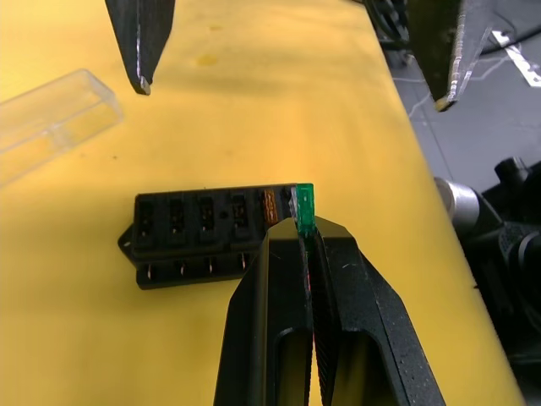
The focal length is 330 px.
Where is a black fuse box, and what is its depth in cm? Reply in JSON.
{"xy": [194, 236], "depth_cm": 15.7}
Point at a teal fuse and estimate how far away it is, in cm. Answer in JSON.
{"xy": [305, 189], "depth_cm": 8.1}
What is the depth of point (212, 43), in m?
0.296
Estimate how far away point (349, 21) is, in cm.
34.9
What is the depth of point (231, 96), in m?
0.259
